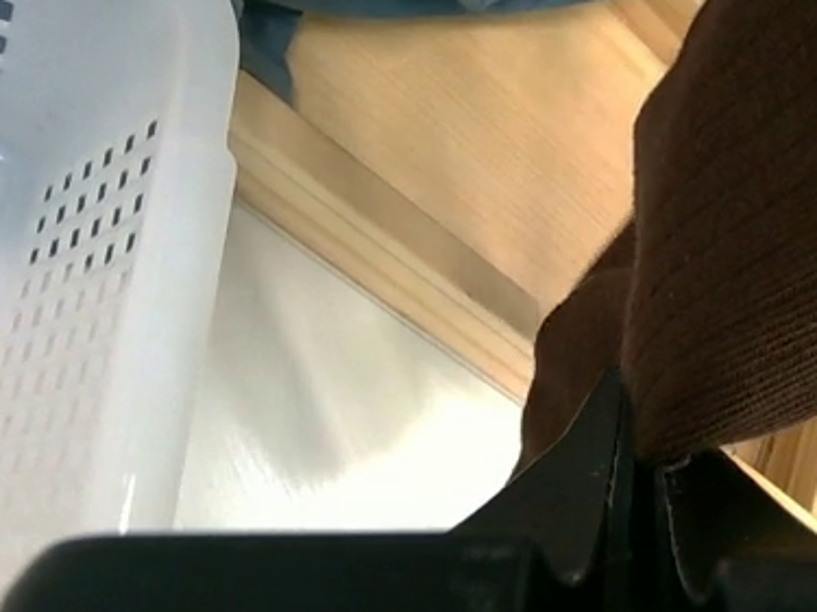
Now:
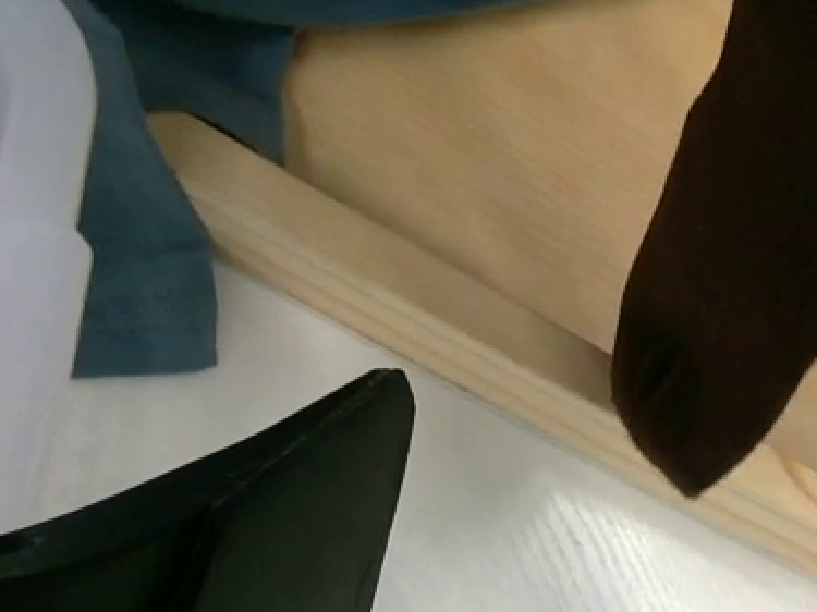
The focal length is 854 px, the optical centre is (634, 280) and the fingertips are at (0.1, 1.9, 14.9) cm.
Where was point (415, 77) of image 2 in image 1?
[383, 60]
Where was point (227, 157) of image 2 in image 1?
[264, 104]
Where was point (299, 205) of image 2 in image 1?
[313, 147]
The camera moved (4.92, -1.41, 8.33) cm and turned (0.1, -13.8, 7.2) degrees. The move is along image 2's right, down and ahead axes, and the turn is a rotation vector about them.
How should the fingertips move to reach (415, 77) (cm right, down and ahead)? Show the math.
In image 1: (383, 60)
Lens distortion: small
With the camera's turn undone = (383, 60) rotated by (-0.1, 13.8, -7.2) degrees = (571, 90)
Parallax in x = 571 − 415 = 156 px
Pixels from centre = 571 − 634 = -63 px
Depth = (focal length × move right − pixels from centre × move ahead) ÷ parallax = (854 × 4.92 − (-63) × 8.33) ÷ 156 = (4201.68 − (-524.79)) ÷ 156 = 4726.47 ÷ 156 = 30.3 cm
Right of the camera = (x − centre x) × depth ÷ focal length = (415 − 634) × 30.3 ÷ 854 = -7.8 cm
Down from the camera = (y − centre y) × depth ÷ focal length = (77 − 280) × 30.3 ÷ 854 = -7.2 cm
Offset = (right, down, depth) − fingertips = (-7.8, -7.2, 30.3) − (0.1, 1.9, 14.9) = (-7.9, -9.1, 15.4) cm
Is that point where the fingertips would close? no
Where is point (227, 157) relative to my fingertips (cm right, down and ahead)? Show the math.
In image 1: (264, 104)
Lens distortion: small
With the camera's turn undone = (264, 104) rotated by (-0.1, 13.8, -7.2) degrees = (472, 150)
Parallax in x = 472 − 227 = 245 px
Pixels from centre = 472 − 634 = -162 px
Depth = (focal length × move right − pixels from centre × move ahead) ÷ parallax = (854 × 4.92 − (-162) × 8.33) ÷ 245 = (4201.68 − (-1349.46)) ÷ 245 = 5551.14 ÷ 245 = 22.7 cm
Right of the camera = (x − centre x) × depth ÷ focal length = (227 − 634) × 22.7 ÷ 854 = -10.8 cm
Down from the camera = (y − centre y) × depth ÷ focal length = (157 − 280) × 22.7 ÷ 854 = -3.3 cm
Offset = (right, down, depth) − fingertips = (-10.8, -3.3, 22.7) − (0.1, 1.9, 14.9) = (-10.9, -5.2, 7.8) cm
Is that point where the fingertips would close? no
